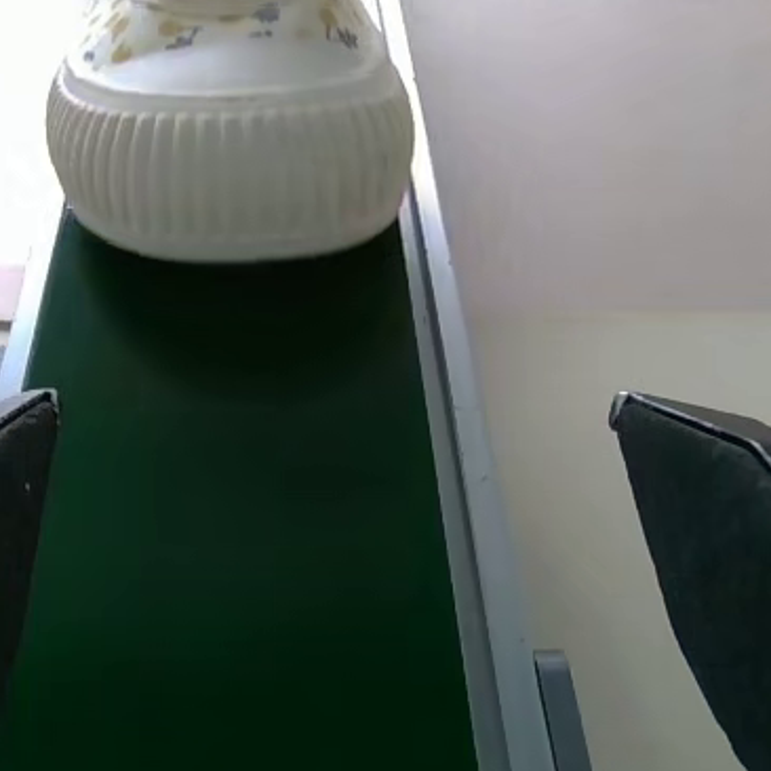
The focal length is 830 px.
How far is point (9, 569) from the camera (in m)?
0.08
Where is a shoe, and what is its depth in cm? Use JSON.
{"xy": [228, 72], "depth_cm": 18.5}
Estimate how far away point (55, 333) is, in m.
0.21
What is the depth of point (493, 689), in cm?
13.2
